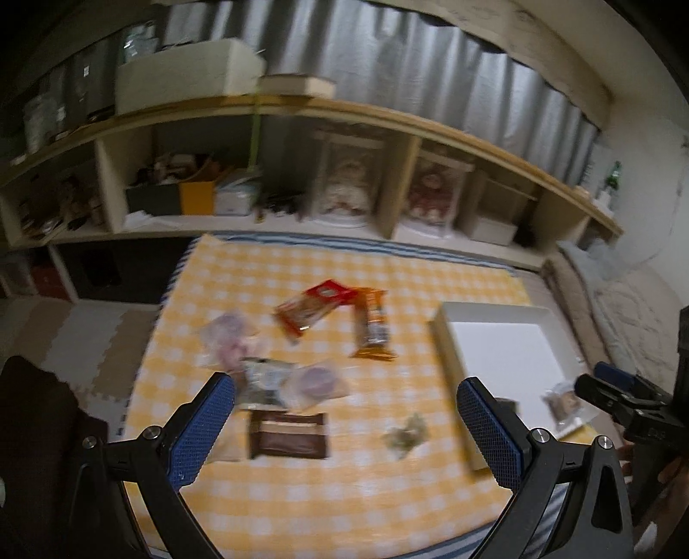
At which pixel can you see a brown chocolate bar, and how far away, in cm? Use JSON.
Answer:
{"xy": [287, 437], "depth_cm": 25.9}

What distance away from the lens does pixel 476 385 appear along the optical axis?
9.4 cm

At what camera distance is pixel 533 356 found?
430 millimetres

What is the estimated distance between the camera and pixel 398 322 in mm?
422

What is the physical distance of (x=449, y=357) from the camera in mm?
372

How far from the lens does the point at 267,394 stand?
278 mm

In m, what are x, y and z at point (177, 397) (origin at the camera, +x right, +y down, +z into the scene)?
(-0.187, 0.107, 0.250)

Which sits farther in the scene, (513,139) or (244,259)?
(513,139)

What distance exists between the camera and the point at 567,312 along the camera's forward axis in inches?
22.36

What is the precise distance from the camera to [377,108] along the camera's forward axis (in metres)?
0.39

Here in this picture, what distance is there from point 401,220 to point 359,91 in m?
0.39

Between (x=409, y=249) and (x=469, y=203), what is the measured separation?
0.28m

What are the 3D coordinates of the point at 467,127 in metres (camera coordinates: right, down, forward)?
(0.382, -0.547, 0.669)

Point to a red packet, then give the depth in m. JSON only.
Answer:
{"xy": [312, 303], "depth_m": 0.379}

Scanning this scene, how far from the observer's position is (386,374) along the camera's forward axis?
0.35m

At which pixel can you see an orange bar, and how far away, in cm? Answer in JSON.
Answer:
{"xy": [373, 329], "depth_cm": 36.9}

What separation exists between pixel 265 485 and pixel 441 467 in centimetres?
20.4

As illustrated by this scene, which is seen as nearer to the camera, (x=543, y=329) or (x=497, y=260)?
(x=543, y=329)

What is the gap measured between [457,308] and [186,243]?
22.27 inches

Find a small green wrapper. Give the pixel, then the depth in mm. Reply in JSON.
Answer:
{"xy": [405, 434], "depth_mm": 298}
